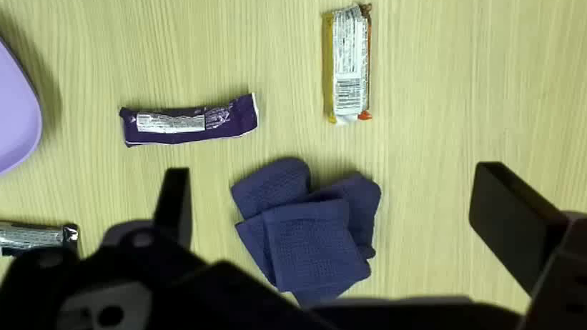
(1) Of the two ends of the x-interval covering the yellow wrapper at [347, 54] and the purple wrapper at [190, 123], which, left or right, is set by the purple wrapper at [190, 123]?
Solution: Left
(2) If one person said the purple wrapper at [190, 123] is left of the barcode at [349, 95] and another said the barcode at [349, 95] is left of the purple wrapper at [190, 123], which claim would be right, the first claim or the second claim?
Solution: The first claim
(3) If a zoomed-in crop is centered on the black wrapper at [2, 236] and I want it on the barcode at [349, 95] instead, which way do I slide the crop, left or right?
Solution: Right
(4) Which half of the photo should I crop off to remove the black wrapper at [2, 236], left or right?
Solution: Left
